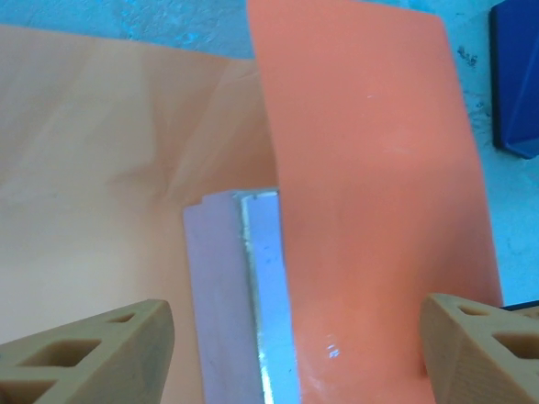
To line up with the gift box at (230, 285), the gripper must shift left.
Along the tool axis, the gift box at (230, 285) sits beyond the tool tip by 2.9 cm.
